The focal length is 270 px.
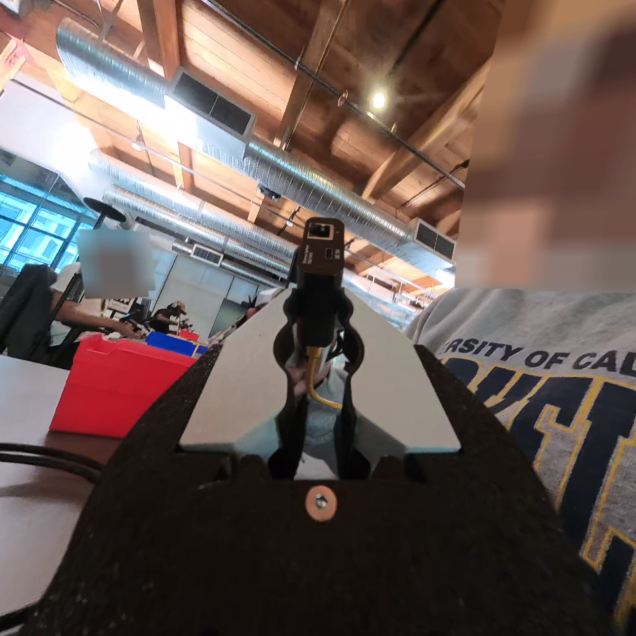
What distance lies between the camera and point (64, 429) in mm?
297

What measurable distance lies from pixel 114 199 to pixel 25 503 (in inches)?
240.58

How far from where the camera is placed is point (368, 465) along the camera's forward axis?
213mm

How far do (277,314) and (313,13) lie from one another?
10.219 ft

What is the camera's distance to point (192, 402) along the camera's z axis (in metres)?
0.07

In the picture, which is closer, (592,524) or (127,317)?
(592,524)

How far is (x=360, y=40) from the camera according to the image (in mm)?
2166

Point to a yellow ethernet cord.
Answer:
(315, 358)

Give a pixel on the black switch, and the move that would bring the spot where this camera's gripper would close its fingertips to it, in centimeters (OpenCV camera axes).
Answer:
(321, 261), offset (0.1, -1.1, -2.6)

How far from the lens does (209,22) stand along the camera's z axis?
92.83 inches

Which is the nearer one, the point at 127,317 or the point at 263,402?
the point at 263,402

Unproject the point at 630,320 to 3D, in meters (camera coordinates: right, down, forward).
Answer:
(0.238, 0.002, 0.203)

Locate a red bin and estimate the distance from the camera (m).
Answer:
(113,389), 0.317 m

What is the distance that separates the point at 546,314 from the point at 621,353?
0.248 ft

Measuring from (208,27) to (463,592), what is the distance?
3.69 meters

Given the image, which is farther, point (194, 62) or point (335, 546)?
point (194, 62)

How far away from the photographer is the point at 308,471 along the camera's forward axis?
0.41m

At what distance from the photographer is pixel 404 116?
2.66 meters

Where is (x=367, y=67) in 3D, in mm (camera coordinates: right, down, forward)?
(434, -2191, 2337)

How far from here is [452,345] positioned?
32.6 cm
